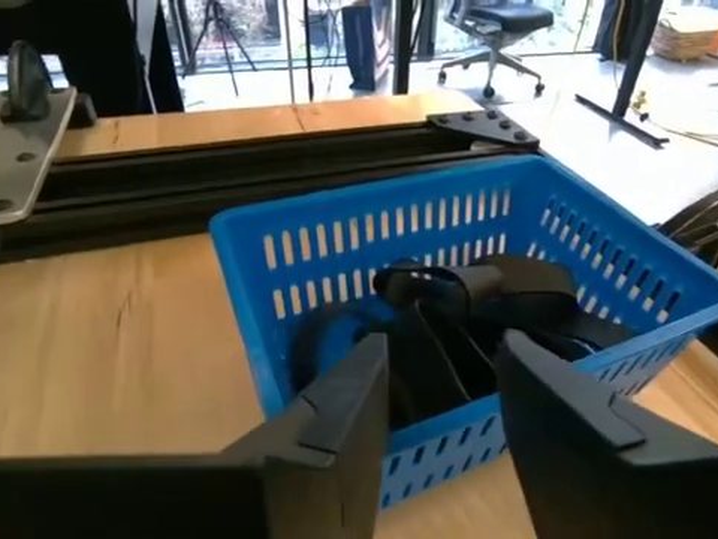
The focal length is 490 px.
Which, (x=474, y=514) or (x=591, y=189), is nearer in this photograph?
(x=474, y=514)

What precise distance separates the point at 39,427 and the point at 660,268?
0.232m

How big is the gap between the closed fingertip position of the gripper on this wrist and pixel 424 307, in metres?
0.061

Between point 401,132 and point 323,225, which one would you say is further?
point 401,132

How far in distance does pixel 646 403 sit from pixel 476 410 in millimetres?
107

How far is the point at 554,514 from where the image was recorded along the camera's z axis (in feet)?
0.236

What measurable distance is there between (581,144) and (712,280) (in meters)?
2.596

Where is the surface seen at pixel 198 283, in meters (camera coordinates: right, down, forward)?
(-0.076, 0.007, 0.241)

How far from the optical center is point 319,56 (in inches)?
119.55

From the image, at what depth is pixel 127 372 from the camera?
19.9 centimetres

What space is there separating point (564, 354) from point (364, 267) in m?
0.090

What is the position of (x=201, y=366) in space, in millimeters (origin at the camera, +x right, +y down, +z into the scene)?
(-62, 39, 200)

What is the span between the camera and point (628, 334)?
0.173 meters

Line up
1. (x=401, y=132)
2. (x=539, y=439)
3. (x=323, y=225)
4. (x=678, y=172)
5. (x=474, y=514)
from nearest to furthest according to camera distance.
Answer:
(x=539, y=439)
(x=474, y=514)
(x=323, y=225)
(x=401, y=132)
(x=678, y=172)

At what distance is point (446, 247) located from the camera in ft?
0.752

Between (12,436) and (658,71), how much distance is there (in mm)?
4252

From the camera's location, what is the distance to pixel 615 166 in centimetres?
224.2

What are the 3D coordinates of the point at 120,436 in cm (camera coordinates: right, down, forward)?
(-8.2, 5.8, 17.6)

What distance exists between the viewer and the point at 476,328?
17.0 cm

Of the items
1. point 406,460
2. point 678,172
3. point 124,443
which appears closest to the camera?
point 406,460

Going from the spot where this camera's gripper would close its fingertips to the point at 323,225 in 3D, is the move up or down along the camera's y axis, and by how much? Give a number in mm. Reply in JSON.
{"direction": "up", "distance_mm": 36}

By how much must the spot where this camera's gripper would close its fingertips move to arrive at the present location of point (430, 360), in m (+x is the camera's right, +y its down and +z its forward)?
(0.002, 0.010, 0.043)

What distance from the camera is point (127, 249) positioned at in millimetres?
264

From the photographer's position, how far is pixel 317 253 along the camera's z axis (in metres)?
0.205

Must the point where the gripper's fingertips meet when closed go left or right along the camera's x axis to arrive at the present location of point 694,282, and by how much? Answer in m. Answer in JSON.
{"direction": "right", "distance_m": 0.098}

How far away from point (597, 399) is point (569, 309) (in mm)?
123

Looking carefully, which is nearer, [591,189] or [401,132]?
[591,189]
